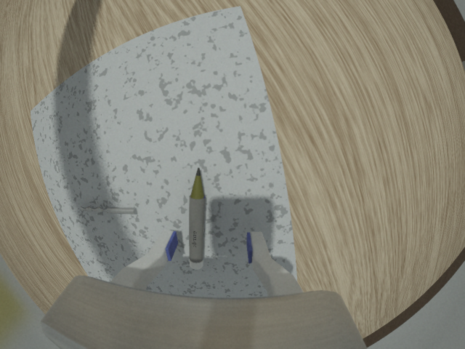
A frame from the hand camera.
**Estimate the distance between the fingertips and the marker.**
The gap between the jaw tips and the marker is about 1.6 centimetres.

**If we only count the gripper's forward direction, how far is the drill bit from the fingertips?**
To be level with the drill bit, the gripper must still advance 1.0 centimetres.

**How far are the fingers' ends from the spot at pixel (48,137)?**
The straight-line distance between the gripper tips and the spot at pixel (48,137) is 20.5 centimetres.

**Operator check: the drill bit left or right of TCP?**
From the hand's current position, the drill bit is to the left.

